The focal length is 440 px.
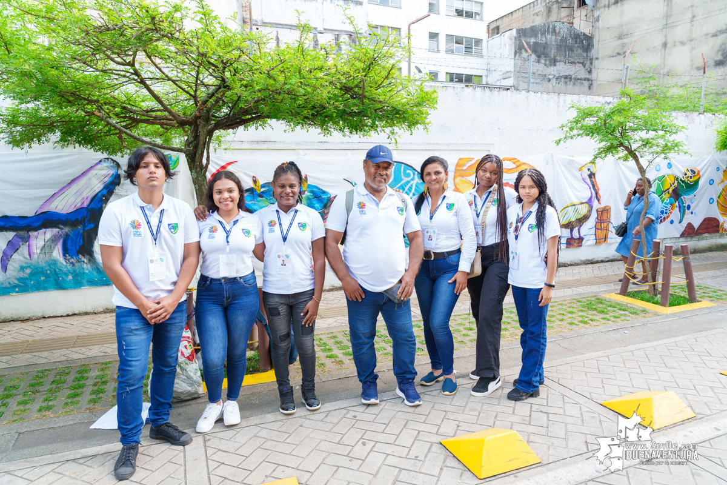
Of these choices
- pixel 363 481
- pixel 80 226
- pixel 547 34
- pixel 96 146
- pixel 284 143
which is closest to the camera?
pixel 363 481

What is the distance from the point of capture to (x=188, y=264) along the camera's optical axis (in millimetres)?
3193

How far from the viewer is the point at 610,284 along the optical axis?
8484mm

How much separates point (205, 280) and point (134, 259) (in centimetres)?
55

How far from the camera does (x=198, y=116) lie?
14.2 ft

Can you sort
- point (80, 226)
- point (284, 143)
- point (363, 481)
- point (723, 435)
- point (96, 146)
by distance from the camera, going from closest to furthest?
point (363, 481)
point (723, 435)
point (96, 146)
point (80, 226)
point (284, 143)

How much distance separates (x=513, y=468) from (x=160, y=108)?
4.90m

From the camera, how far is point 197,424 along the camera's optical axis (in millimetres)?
3400

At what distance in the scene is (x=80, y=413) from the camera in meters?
3.79

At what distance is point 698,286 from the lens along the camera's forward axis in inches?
321

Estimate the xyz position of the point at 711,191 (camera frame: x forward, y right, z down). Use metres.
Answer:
(11.89, 9.35, -1.38)

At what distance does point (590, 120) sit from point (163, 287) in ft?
25.0

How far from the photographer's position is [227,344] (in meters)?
3.45

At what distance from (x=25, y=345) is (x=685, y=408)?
7129mm

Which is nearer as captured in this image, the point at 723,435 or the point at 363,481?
the point at 363,481

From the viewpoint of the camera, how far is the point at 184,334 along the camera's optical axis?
3992mm

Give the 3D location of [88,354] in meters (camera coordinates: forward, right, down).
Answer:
(5.17, -3.22, 1.31)

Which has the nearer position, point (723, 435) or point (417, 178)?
point (723, 435)

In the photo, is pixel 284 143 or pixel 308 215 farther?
pixel 284 143

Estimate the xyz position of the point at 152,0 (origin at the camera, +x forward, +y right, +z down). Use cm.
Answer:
(347, -166, -190)

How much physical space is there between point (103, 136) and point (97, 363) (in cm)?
255

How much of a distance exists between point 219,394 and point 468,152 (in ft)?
25.4

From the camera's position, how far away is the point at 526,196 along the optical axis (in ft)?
12.5
